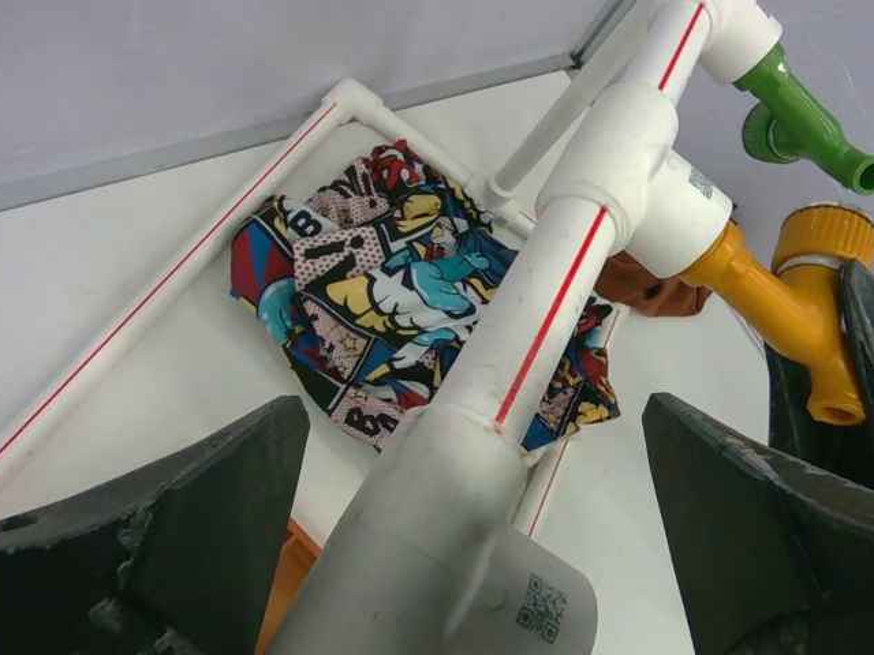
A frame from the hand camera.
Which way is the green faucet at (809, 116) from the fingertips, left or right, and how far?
0.174 meters to the right
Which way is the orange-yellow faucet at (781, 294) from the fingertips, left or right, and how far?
0.117 meters to the right
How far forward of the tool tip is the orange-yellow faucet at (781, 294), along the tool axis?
~0.071 meters
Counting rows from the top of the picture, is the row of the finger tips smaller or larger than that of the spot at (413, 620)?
smaller
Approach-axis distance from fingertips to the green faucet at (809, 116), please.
~0.197 meters
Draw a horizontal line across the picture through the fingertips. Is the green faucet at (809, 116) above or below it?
above
